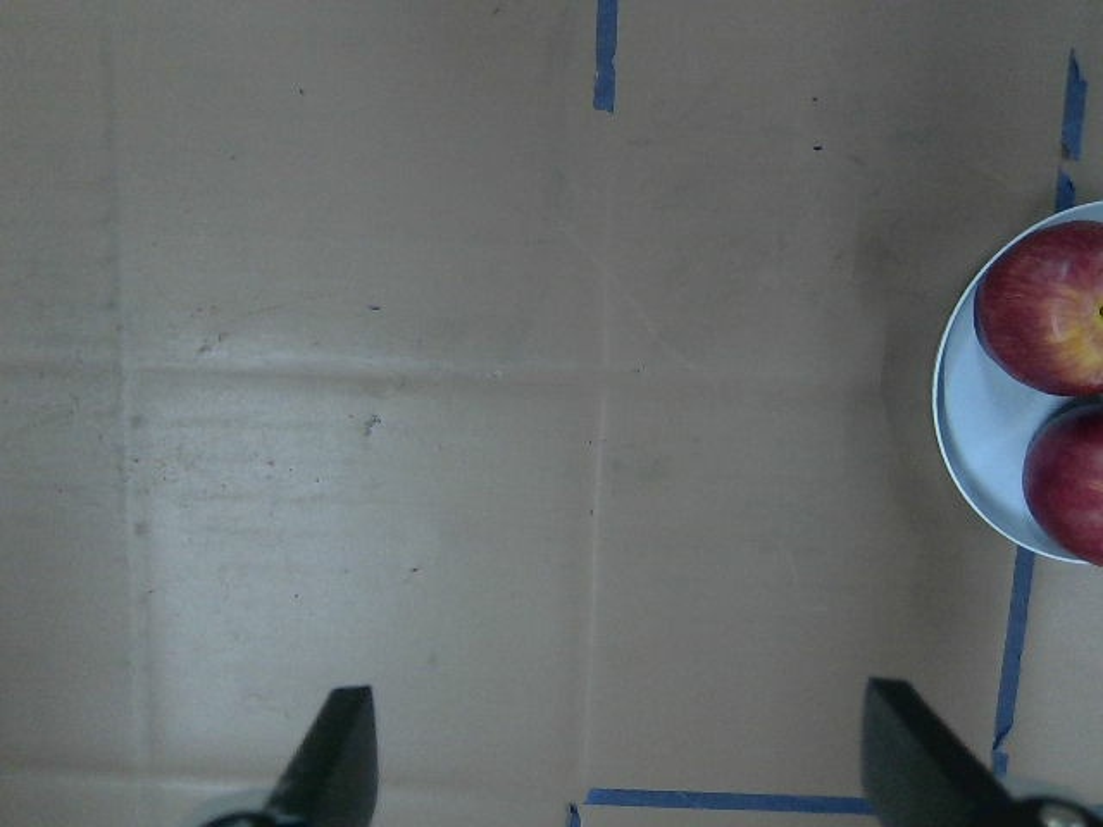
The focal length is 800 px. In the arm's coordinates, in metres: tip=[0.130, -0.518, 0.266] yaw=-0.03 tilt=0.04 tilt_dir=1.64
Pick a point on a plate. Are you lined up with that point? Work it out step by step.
Plate: at (990, 414)
Spot straight below the gripper: (584, 490)
Error right in the image ≈ 0.210 m
Error up in the image ≈ 0.037 m
Image right, in the arm's axes = (cos(yaw), sin(yaw)) = (cos(-0.03), sin(-0.03)) = (1.000, -0.030)
Image up, in the arm's axes = (-sin(yaw), cos(yaw)) = (0.030, 1.000)
Move = error right × image right + error up × image up = 0.210 × (1.000, -0.030) + 0.037 × (0.030, 1.000) = (0.211, 0.031) m
Target = tip + move = (0.130, -0.518) + (0.211, 0.031) = (0.341, -0.487) m
Length of the move = √(0.211² + 0.031²) = 0.213 m
Lined up (within 0.02 m)? 0.213 ≥ 0.02, so no
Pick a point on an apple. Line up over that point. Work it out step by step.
Apple: at (1040, 293)
Spot straight below the gripper: (584, 490)
Error right in the image ≈ 0.198 m
Error up in the image ≈ 0.094 m
Image right, in the arm's axes = (cos(yaw), sin(yaw)) = (cos(-0.03), sin(-0.03)) = (1.000, -0.030)
Image up, in the arm's axes = (-sin(yaw), cos(yaw)) = (0.030, 1.000)
Move = error right × image right + error up × image up = 0.198 × (1.000, -0.030) + 0.094 × (0.030, 1.000) = (0.201, 0.088) m
Target = tip + move = (0.130, -0.518) + (0.201, 0.088) = (0.331, -0.430) m
Length of the move = √(0.201² + 0.088²) = 0.219 m
Lined up before moving (within 0.02 m)? 0.219 ≥ 0.02, so no
